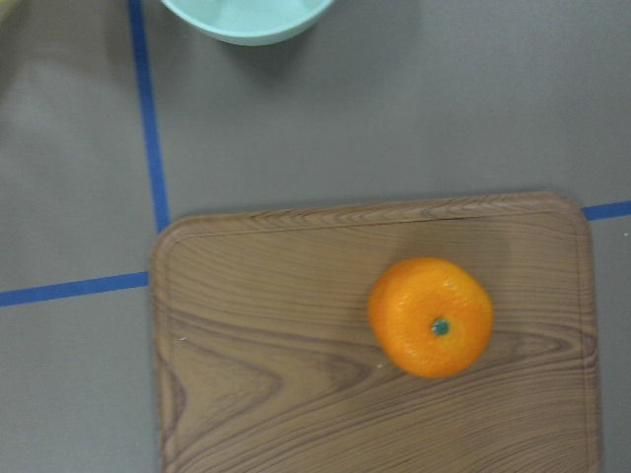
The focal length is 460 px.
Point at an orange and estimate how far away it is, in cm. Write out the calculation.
Pixel: (430, 310)
Opposite edges: (385, 271), (474, 361)
Apparent size = sqrt((474 - 385)^2 + (361 - 271)^2) = 127 px
True size ≈ 7.3 cm
Depth = focal length * true size / apparent size = 460 * 7.3 / 127 = 26.4 cm
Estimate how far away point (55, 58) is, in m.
0.325
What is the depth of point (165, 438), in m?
0.315
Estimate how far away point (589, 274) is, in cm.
31.8
